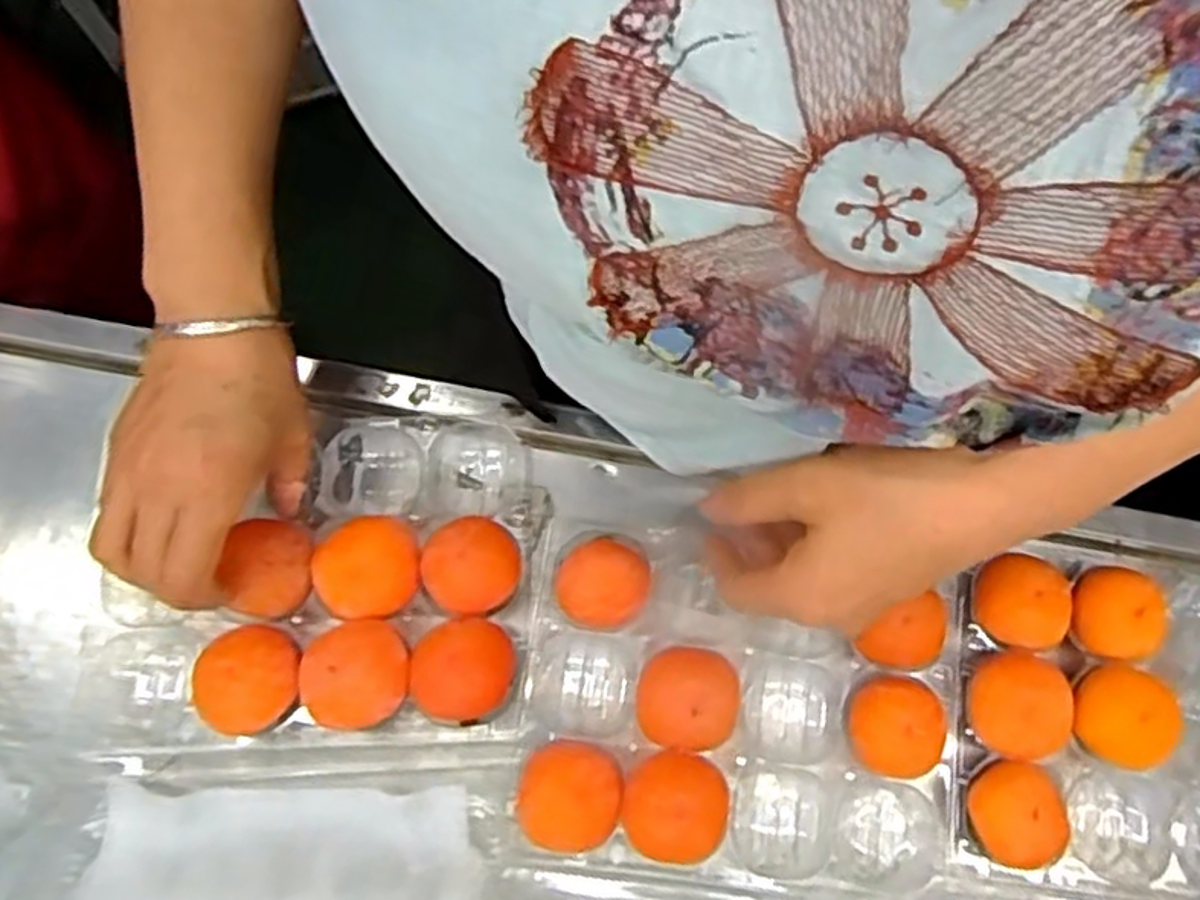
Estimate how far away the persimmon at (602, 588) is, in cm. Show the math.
Endpoints: (553, 581), (651, 581)
Real span ≈ 5.3 cm
Apparent span = 651 − 553 = 98 px
Focal length ≈ 920 px
Distance from the camera = focal length × real span / apparent span = 920 × 5.3 / 98 = 49.8 cm
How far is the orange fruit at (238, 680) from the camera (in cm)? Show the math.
Endpoints: (247, 624), (246, 736)
Real span ≈ 5.7 cm
Apparent span = √((247 − 246)² + (736 − 624)²) = 112 px
Distance from the camera = focal length × real span / apparent span = 920 × 5.7 / 112 = 46.8 cm
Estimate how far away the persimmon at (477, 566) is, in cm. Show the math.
Endpoints: (419, 566), (522, 566)
Real span ≈ 5.5 cm
Apparent span = 522 − 419 = 103 px
Distance from the camera = focal length × real span / apparent span = 920 × 5.5 / 103 = 49.1 cm
